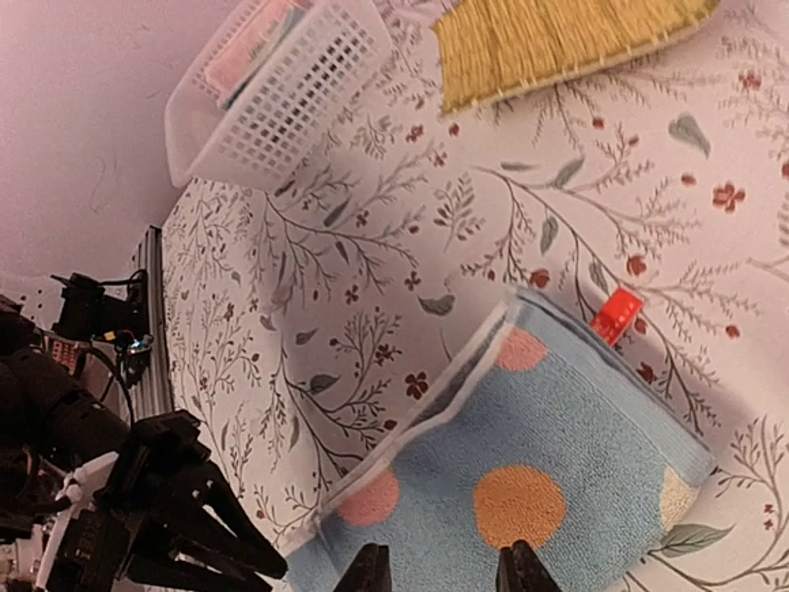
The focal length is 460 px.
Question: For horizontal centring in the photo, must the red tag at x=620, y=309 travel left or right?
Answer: left

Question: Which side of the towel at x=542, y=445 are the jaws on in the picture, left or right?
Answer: left

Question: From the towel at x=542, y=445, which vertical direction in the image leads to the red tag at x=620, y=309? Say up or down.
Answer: up

